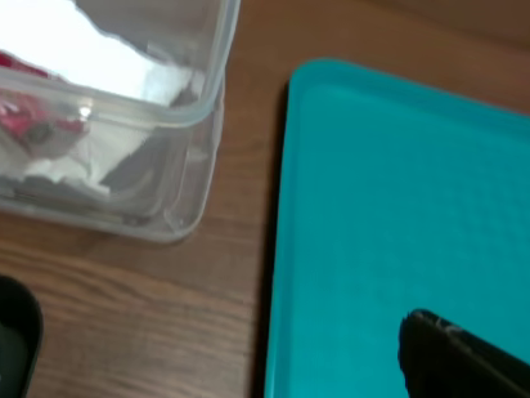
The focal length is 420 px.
From the camera, how far is the teal tray seen at (447,217)? 29.7 cm
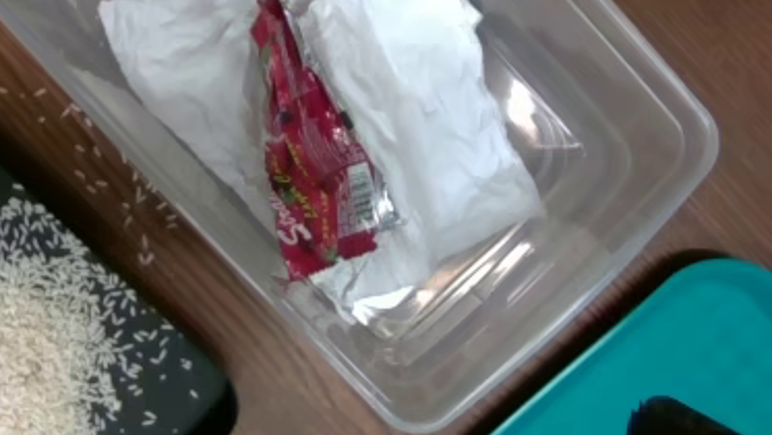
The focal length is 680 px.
From the camera, how far is the red wrapper seen at (323,177)? 32.4 cm
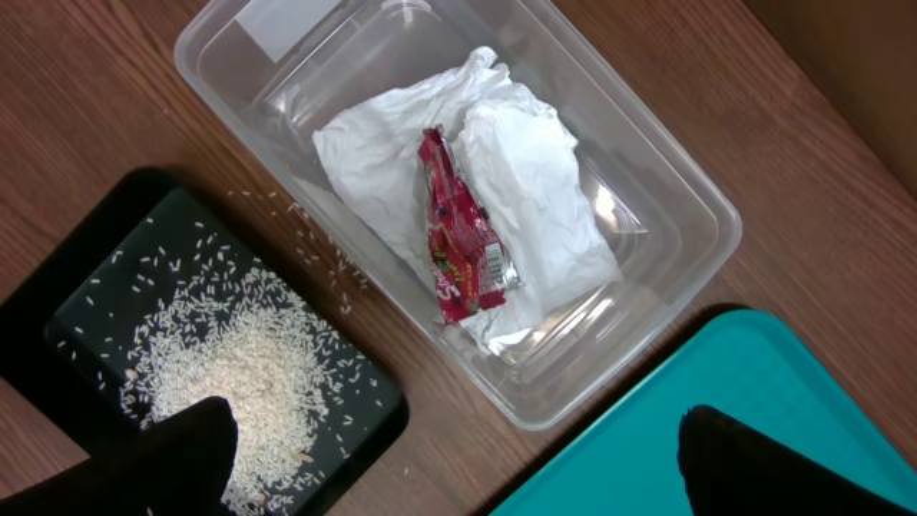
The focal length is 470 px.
From the camera, how far is the teal tray seen at (742,370)? 38.3 cm
